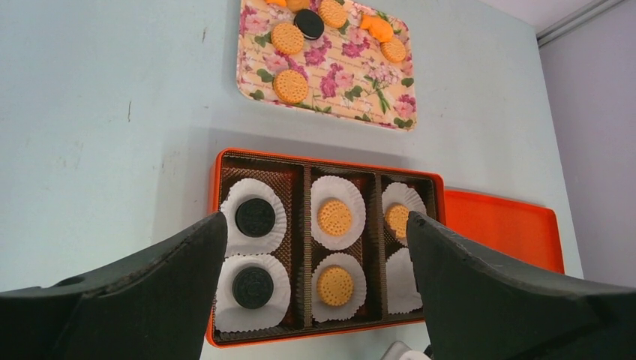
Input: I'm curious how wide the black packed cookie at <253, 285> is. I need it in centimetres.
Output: 4.6 cm
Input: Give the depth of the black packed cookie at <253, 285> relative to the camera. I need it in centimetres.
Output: 36.3 cm
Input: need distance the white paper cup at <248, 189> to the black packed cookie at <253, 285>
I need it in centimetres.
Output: 11.1 cm
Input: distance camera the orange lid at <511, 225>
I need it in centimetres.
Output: 60.7 cm
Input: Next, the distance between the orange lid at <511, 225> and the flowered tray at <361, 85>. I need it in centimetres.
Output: 39.0 cm
